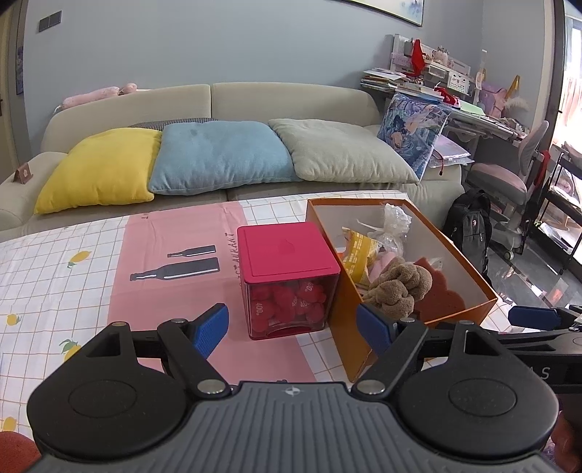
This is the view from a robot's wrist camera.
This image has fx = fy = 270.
Question: Okay, how far behind the surface at x=354, y=239 does the surface at x=282, y=55 sit?
Answer: 85.2 cm

Question: How far off is the red lid @ x=286, y=255 from whoever took this picture?
Answer: 34.7 cm

Question: Of the pink panel @ x=171, y=262 and the surface at x=228, y=303, is the latter farther from the camera? Yes or no?
Answer: no

